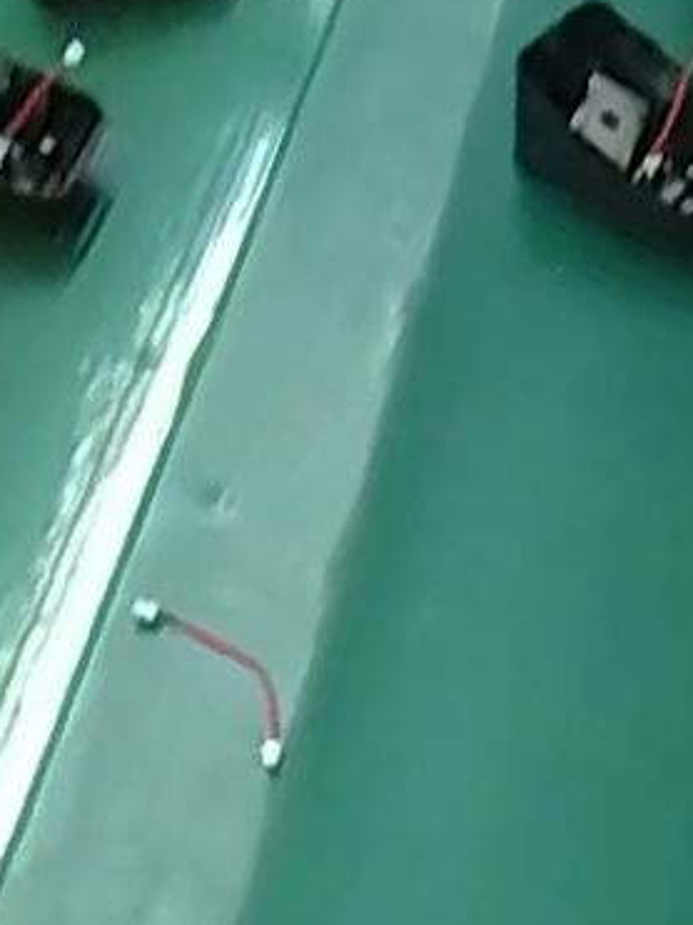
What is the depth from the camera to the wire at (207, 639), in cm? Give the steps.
Edge pixels: (137, 599), (282, 761)
Actual size across the line of sight: about 4.9 cm
Apparent size = sqrt((282 - 137)^2 + (761 - 599)^2) = 217 px
Focal length: about 1740 px
Depth = focal length * actual size / apparent size = 1740 * 4.9 / 217 = 39.3 cm
